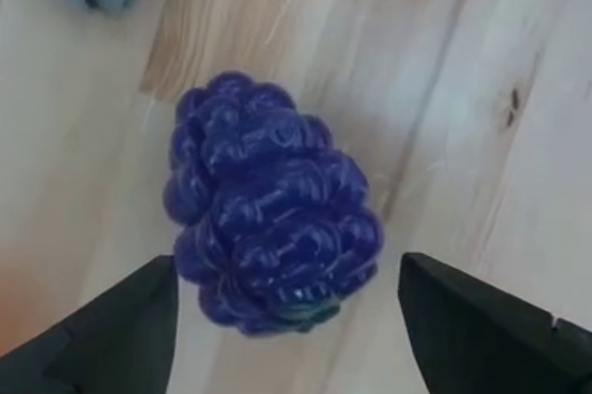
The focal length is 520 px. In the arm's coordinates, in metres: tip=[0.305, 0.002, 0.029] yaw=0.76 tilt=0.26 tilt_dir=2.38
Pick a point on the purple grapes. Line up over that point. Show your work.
Purple grapes: pixel (271, 205)
Where the gripper would land: (291, 272)
Error right in the image ≈ -0.005 m
Error up in the image ≈ 0.014 m
Image right, in the arm's axes = (cos(yaw), sin(yaw)) = (cos(0.76), sin(0.76)) = (0.725, 0.689)
Image up, in the arm's axes = (-sin(yaw), cos(yaw)) = (-0.689, 0.725)
Move = error right × image right + error up × image up = -0.005 × (0.725, 0.689) + 0.014 × (-0.689, 0.725) = (-0.013, 0.007) m
New position = tip + move = (0.305, 0.002) + (-0.013, 0.007) = (0.292, 0.009) m
Distance to move = √((-0.013)² + 0.007²) = 0.015 m
Lined up already (within 0.02 m)? 0.015 < 0.02, so yes
